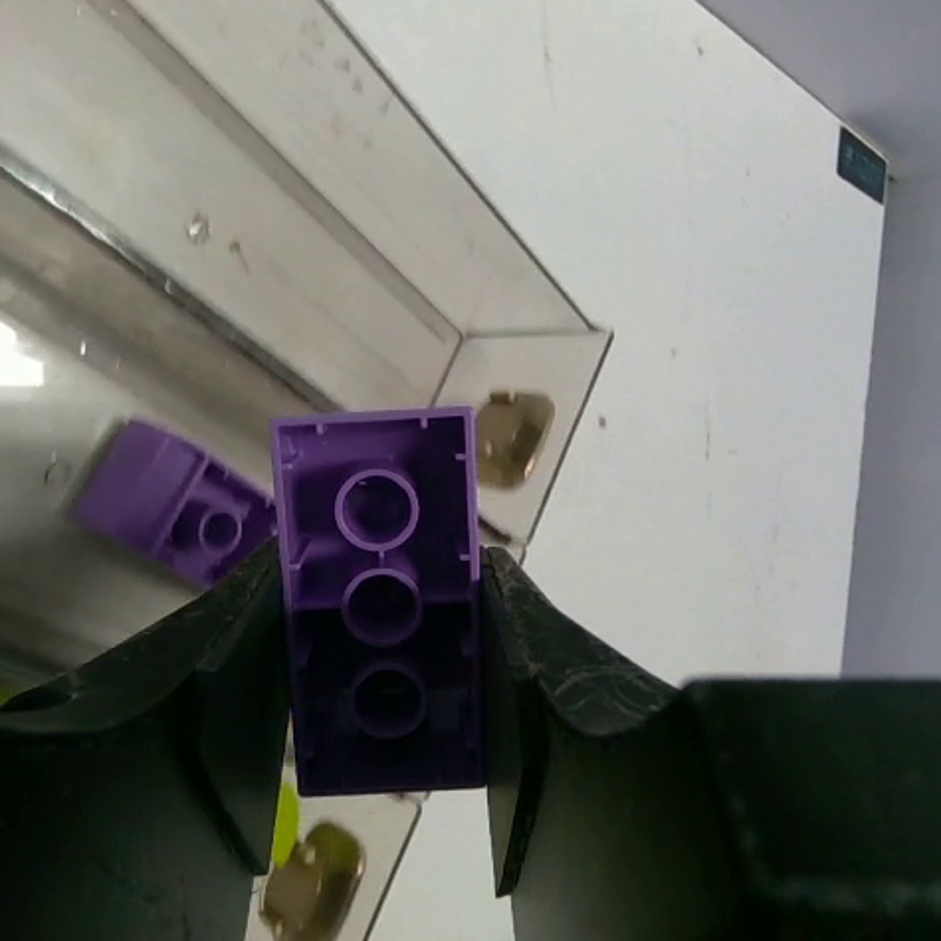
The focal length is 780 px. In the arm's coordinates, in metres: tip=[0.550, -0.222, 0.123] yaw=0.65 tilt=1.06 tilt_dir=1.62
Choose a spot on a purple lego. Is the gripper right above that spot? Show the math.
Purple lego: pixel (379, 565)
Where the gripper would land: (188, 518)
Offset right in the image ≈ -0.019 m (as if seen from straight overhead; perspective puts the point's pixel right of the landing spot)
Offset up in the image ≈ 0.005 m (as if seen from straight overhead; perspective puts the point's pixel below the landing spot)
Image right, in the arm's axes = (cos(yaw), sin(yaw)) = (cos(0.65), sin(0.65)) = (0.796, 0.605)
Image up, in the arm's axes = (-sin(yaw), cos(yaw)) = (-0.605, 0.796)
Move = offset right × image right + offset up × image up = -0.019 × (0.796, 0.605) + 0.005 × (-0.605, 0.796) = (-0.018, -0.008) m
Target = tip + move = (0.550, -0.222) + (-0.018, -0.008) = (0.532, -0.230) m
Distance to move = √((-0.018)² + (-0.008)²) = 0.01970 m
Lined up (within 0.02 m)? 0.01970 < 0.02, so yes
